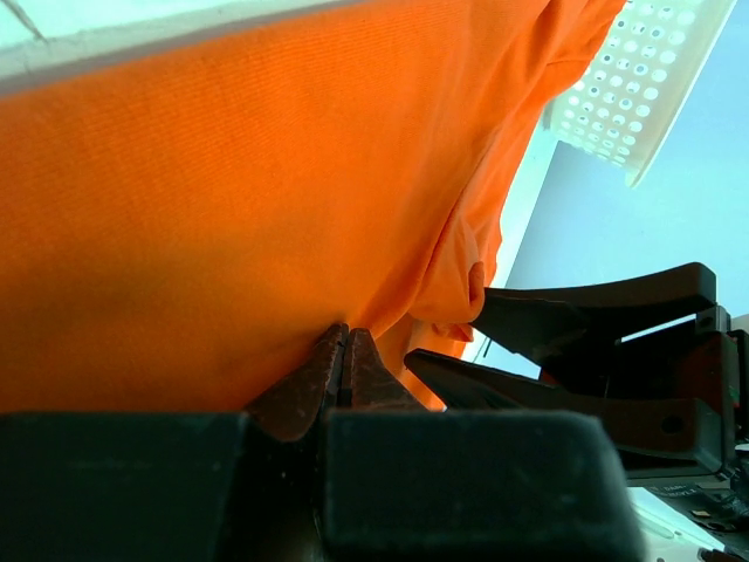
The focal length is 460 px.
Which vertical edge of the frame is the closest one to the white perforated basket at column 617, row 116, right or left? Right
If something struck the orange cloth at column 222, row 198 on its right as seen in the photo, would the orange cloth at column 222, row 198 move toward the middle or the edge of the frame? The edge
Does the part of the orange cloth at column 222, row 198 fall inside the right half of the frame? No
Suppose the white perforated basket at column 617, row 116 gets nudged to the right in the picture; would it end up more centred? No
